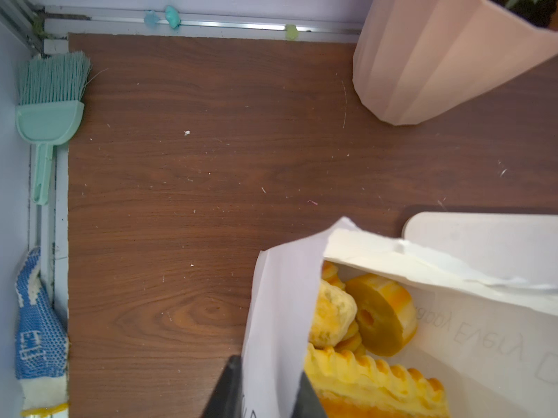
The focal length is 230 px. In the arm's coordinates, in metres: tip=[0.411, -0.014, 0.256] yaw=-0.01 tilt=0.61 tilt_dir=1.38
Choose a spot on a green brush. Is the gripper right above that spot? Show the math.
Green brush: pixel (49, 108)
Where the gripper would land: (239, 283)
Gap right in the picture ~ -0.268 m
Gap up in the picture ~ 0.232 m
Picture right, in the arm's axes = (cos(yaw), sin(yaw)) = (cos(-0.01), sin(-0.01)) = (1.000, -0.010)
Picture up, in the arm's axes = (-sin(yaw), cos(yaw)) = (0.010, 1.000)
Move = gap right * picture right + gap up * picture up = -0.268 * (1.000, -0.010) + 0.232 * (0.010, 1.000) = (-0.266, 0.235) m
New position = tip + move = (0.411, -0.014) + (-0.266, 0.235) = (0.145, 0.221) m
Distance to move = sqrt((-0.266)**2 + 0.235**2) = 0.355 m
Lined up (within 0.02 m)? 0.355 >= 0.02, so no
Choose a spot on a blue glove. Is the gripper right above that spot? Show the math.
Blue glove: pixel (37, 326)
Where the gripper would land: (239, 283)
Gap right in the picture ~ -0.264 m
Gap up in the picture ~ -0.048 m
Picture right, in the arm's axes = (cos(yaw), sin(yaw)) = (cos(-0.01), sin(-0.01)) = (1.000, -0.010)
Picture up, in the arm's axes = (-sin(yaw), cos(yaw)) = (0.010, 1.000)
Move = gap right * picture right + gap up * picture up = -0.264 * (1.000, -0.010) + (-0.048) * (0.010, 1.000) = (-0.264, -0.045) m
New position = tip + move = (0.411, -0.014) + (-0.264, -0.045) = (0.147, -0.059) m
Distance to move = sqrt((-0.264)**2 + (-0.045)**2) = 0.268 m
Lined up (within 0.02 m)? 0.268 >= 0.02, so no
